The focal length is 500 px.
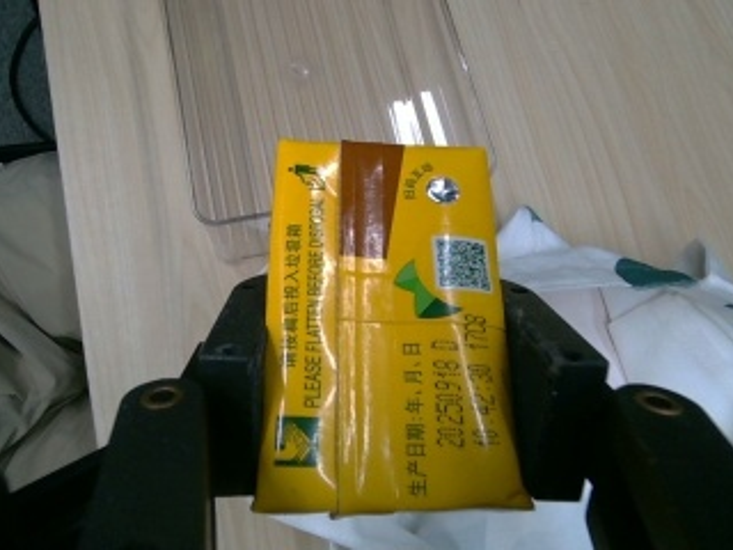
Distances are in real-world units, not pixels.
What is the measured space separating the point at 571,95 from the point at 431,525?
30.8cm

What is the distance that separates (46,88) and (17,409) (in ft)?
2.862

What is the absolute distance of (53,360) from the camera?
1.211 feet

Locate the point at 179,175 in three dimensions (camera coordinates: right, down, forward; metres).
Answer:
(-0.120, -0.064, 0.311)

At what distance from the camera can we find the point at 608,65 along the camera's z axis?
0.386 meters

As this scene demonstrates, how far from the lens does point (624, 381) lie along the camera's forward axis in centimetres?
30.8

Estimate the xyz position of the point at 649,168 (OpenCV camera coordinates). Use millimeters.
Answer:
(201, -76, 369)

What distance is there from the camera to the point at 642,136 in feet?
1.230

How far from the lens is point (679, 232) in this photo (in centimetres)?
36.0

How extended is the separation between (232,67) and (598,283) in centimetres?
26.7

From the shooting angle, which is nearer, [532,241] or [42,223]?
[532,241]

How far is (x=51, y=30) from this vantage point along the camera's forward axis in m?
0.319

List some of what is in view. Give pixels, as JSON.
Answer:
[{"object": "yellow drink carton", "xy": [385, 328]}]

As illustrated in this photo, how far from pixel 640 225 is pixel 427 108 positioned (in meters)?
0.168

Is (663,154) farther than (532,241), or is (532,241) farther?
(663,154)

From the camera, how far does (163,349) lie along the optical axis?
284mm

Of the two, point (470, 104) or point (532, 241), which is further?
point (470, 104)

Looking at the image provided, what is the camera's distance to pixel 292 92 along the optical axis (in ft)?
1.110
